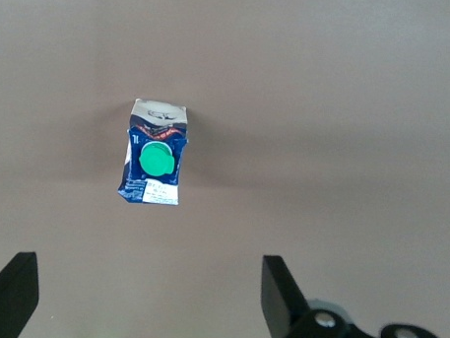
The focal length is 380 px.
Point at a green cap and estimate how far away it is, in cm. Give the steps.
Location: (155, 159)
Opposite edges: (152, 142), (160, 176)
Size in the image = sqrt((160 - 152)^2 + (176 - 142)^2) = 35 px
Real size ≈ 3.5 cm
Distance = focal length * real size / size in the image = 380 * 3.5 / 35 = 38.0 cm
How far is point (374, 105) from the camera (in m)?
0.57
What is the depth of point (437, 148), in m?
0.59
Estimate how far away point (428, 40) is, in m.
0.55
